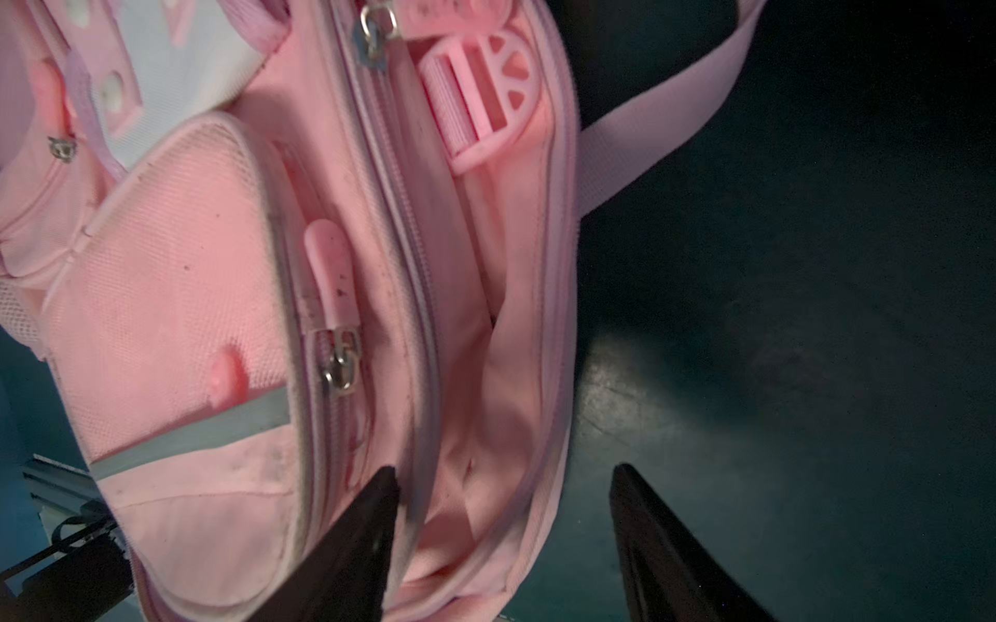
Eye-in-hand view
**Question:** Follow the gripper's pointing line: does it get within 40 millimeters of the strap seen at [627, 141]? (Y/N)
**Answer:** N

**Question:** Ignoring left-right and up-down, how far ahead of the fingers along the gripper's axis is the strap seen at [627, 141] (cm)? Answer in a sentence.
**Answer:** Along the tool axis, the strap seen at [627, 141] sits beyond the tool tip by 6.2 centimeters.

